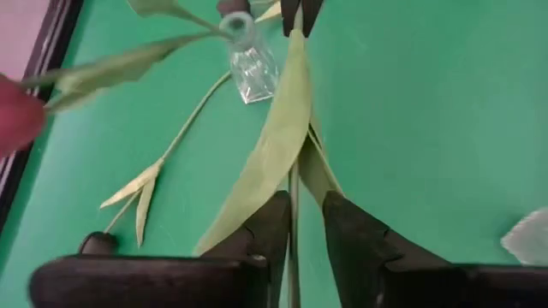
In the camera on the hand, the leaf at pixel (143, 205) is how much up or down from the gripper center line? 12.2 cm down
